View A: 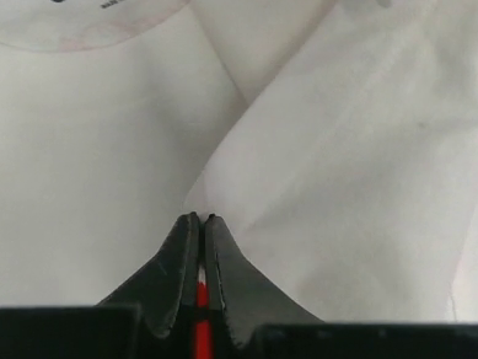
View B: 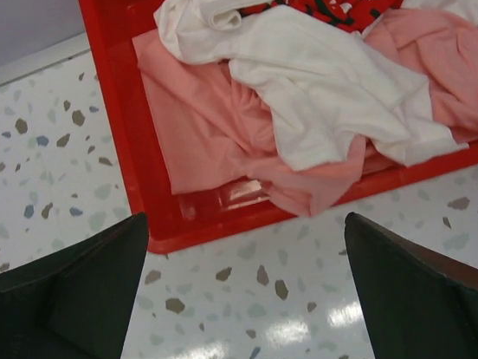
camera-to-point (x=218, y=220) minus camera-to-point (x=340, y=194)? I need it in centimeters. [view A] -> -3.2
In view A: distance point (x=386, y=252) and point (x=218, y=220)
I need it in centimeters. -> 6.7
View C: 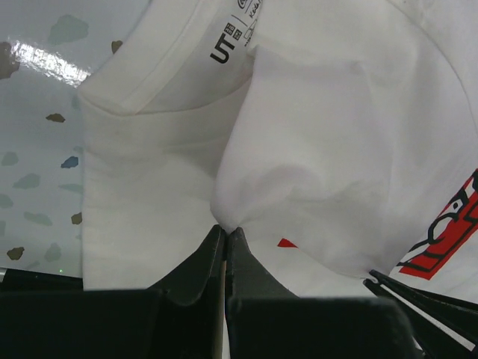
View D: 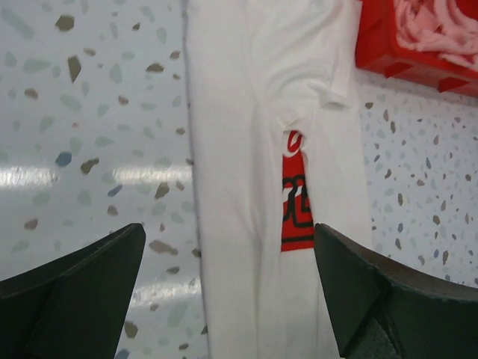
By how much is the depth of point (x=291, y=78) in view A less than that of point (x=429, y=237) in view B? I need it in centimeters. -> 15.8
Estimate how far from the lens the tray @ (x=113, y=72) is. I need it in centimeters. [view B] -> 30.4
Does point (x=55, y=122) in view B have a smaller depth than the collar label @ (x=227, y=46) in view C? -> Nope
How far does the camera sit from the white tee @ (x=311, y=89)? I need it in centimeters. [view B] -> 29.5
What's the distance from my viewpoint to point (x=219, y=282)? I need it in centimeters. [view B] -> 35.2
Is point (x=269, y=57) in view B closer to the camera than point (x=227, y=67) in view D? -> Yep
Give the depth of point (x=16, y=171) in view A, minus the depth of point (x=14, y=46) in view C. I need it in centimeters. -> 3.9
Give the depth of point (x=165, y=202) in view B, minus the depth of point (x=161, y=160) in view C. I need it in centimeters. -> 13.5
